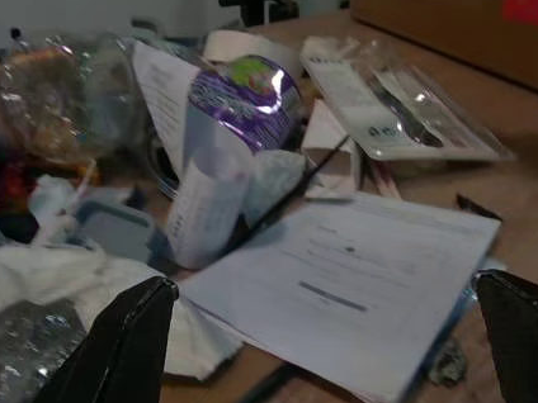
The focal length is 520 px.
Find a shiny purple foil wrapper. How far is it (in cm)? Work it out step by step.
Position in the image: (250, 94)
Endpoints: (215, 71), (293, 130)
Span in pixels = √((293 - 215)² + (130 - 71)²) = 98 px
True span ≈ 5.8 cm
Depth = focal length × true span / span in pixels = 520 × 5.8 / 98 = 30.8 cm
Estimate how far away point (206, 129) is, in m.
0.249
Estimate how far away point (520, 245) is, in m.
0.263
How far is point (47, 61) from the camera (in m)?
0.250
